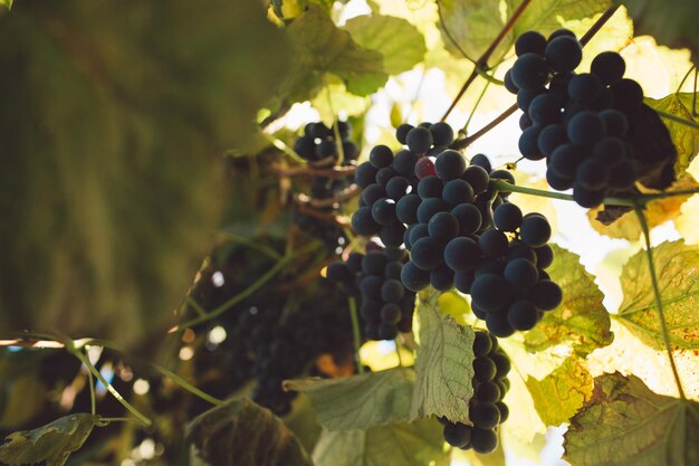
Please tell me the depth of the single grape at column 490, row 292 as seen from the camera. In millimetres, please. Approx. 371 mm
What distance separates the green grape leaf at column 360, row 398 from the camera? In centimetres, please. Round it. Approx. 52 cm
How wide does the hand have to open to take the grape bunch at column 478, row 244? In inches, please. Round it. Approx. 3 in
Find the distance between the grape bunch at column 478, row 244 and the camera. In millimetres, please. Approx. 393 mm
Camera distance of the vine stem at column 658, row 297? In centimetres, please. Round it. Approx. 38 cm
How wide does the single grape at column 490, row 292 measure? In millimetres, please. Approx. 17 mm
